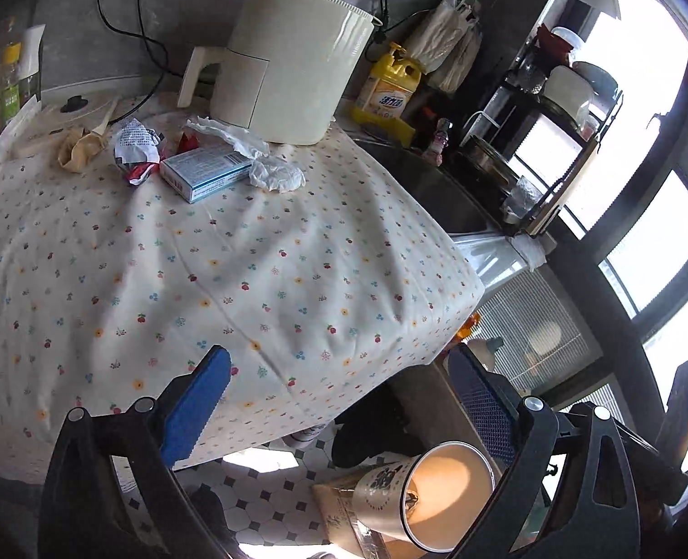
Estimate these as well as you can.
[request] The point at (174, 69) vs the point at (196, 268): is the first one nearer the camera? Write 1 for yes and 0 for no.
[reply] 0
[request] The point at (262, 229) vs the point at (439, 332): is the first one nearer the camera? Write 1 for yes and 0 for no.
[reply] 1
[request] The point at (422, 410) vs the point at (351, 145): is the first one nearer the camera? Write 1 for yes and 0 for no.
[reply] 0
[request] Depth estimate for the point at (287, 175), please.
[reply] 12.3 inches
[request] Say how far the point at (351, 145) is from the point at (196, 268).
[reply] 15.4 inches
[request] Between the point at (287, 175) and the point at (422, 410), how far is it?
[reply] 43.3 inches
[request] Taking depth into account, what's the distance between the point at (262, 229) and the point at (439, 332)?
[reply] 10.0 inches
